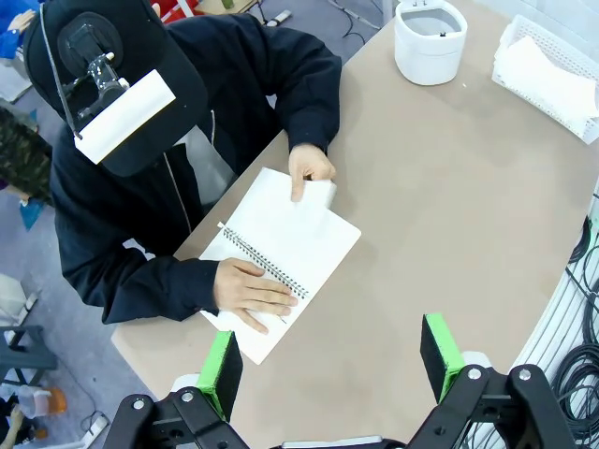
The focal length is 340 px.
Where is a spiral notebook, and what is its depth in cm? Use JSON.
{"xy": [298, 240], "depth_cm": 57.5}
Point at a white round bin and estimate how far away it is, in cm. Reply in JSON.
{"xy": [425, 44], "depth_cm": 51.6}
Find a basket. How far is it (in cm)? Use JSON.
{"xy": [568, 58], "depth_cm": 53.5}
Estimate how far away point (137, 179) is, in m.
0.548
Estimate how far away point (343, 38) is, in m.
1.804
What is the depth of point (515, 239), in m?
0.504
